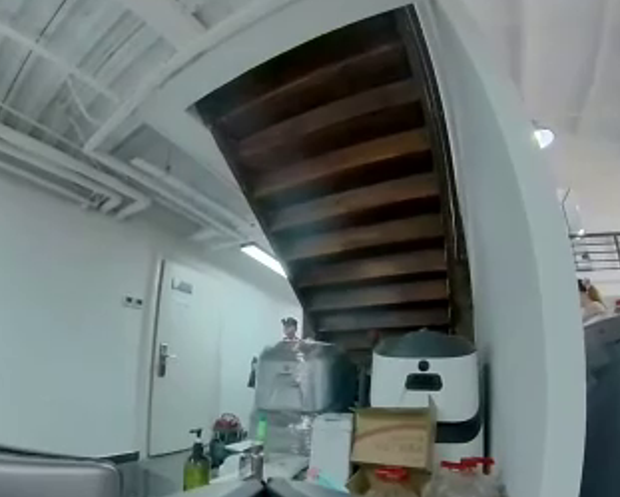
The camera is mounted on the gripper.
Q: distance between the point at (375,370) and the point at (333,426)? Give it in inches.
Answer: 17 inches
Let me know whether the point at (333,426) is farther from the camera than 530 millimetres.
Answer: Yes
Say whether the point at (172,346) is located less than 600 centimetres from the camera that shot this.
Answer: Yes
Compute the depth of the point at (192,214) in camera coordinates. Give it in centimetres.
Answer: 295 centimetres
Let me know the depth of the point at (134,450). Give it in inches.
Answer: 80 inches
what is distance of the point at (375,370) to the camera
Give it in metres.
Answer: 1.41 metres
